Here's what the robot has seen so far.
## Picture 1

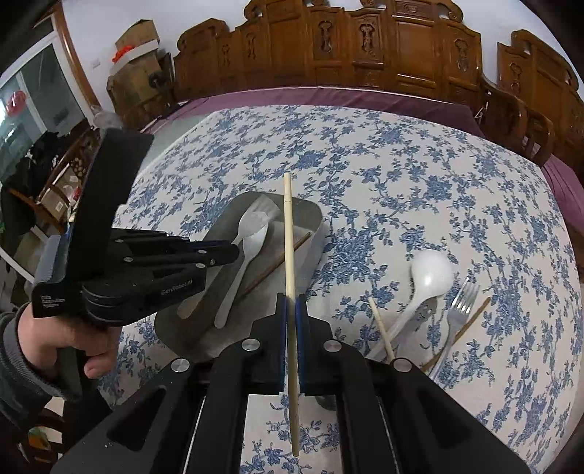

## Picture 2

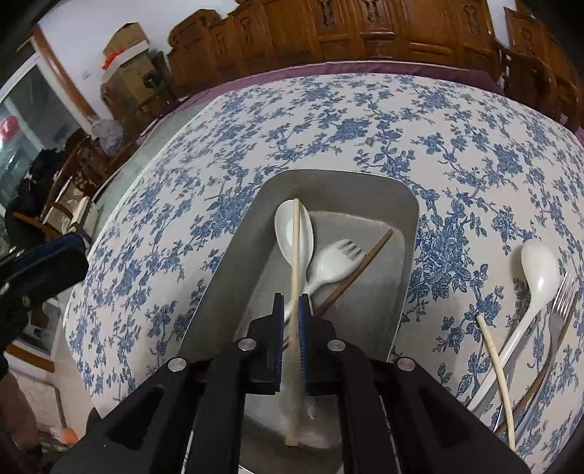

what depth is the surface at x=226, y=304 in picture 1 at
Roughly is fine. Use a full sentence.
The picture puts the surface at x=226, y=304 in picture 1 at a depth of 24 centimeters.
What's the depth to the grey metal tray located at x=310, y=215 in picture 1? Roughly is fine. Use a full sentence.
From where the picture was taken, the grey metal tray located at x=310, y=215 in picture 1 is about 26 centimeters away.
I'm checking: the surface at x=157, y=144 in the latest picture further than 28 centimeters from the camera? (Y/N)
Y
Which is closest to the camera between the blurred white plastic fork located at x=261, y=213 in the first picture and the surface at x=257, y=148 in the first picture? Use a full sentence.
Of the blurred white plastic fork located at x=261, y=213 in the first picture and the surface at x=257, y=148 in the first picture, the camera is closer to the blurred white plastic fork located at x=261, y=213 in the first picture.
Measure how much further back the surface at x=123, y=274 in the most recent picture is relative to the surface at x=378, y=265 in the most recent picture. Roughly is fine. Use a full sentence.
The distance from the camera to the surface at x=123, y=274 in the most recent picture exceeds that to the surface at x=378, y=265 in the most recent picture by 11 centimeters.
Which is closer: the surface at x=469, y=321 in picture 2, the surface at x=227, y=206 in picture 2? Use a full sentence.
Looking at the surface at x=469, y=321 in picture 2 and the surface at x=227, y=206 in picture 2, the camera sits closer to the surface at x=469, y=321 in picture 2.
